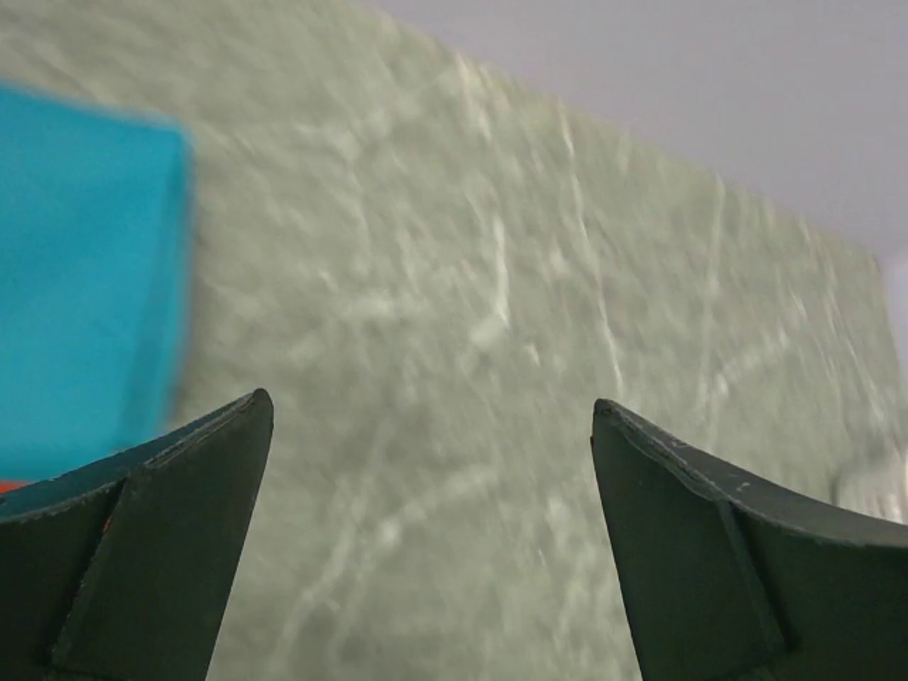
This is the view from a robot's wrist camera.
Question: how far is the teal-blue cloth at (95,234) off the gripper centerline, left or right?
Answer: 6.7 in to the left

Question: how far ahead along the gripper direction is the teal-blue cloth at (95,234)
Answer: 5.0 in

